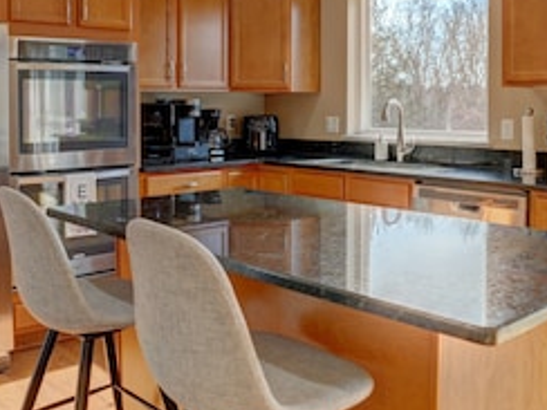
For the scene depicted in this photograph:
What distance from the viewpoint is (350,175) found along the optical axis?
13.0 ft

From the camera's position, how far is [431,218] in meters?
2.22

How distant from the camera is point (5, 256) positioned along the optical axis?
3.20 metres

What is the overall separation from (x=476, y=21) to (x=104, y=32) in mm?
2154

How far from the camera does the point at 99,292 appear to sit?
7.02ft

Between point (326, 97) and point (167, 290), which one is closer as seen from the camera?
point (167, 290)

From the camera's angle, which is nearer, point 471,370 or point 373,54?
point 471,370

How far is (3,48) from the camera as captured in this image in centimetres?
303

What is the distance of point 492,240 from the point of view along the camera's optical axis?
1.87 m

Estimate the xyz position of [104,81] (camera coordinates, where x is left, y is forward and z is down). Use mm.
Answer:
(910, 3564, -662)

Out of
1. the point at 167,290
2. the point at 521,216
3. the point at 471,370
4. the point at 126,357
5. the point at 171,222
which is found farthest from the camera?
the point at 521,216

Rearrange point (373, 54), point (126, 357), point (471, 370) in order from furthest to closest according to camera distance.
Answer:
point (373, 54), point (126, 357), point (471, 370)

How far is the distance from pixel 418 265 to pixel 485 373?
312 mm

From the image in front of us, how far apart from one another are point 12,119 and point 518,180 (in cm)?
243

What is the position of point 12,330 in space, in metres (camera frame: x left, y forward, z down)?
(1.27, 3.31, 0.59)

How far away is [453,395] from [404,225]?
605 mm

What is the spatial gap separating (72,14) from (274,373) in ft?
8.38

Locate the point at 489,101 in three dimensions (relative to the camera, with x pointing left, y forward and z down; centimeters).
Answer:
(-120, 397, -60)

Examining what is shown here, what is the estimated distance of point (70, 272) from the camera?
1841mm

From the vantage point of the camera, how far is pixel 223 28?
4549 millimetres

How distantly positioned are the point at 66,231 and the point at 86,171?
326 millimetres

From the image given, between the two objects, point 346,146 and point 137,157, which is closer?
point 137,157

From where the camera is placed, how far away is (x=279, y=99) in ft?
17.0
